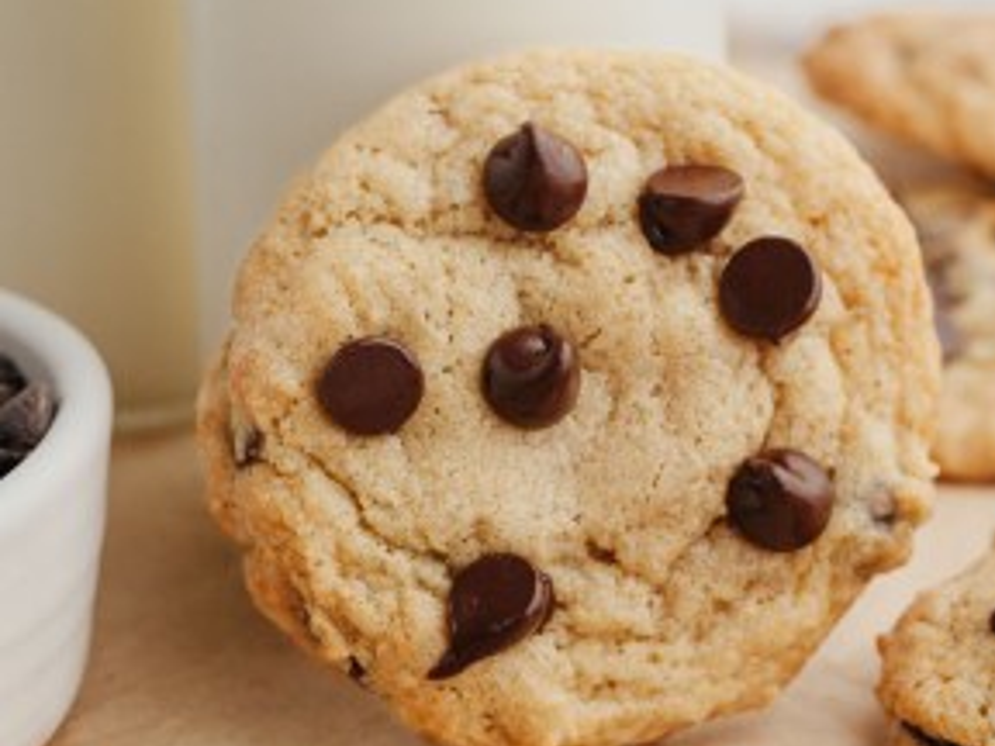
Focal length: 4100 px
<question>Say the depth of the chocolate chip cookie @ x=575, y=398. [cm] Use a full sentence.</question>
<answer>From the viewpoint of this photo, the chocolate chip cookie @ x=575, y=398 is 42.0 cm away.</answer>
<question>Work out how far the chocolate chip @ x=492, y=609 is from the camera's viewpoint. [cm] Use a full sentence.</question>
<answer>The range from the camera to the chocolate chip @ x=492, y=609 is 41.2 cm.</answer>
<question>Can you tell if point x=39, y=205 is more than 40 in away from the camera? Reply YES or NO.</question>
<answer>NO</answer>
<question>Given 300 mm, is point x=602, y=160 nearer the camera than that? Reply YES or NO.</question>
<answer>NO</answer>
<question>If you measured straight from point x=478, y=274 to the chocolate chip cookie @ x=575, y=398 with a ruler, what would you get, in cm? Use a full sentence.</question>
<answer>In the real scene, point x=478, y=274 and the chocolate chip cookie @ x=575, y=398 are separated by 1.6 cm, point to point.</answer>
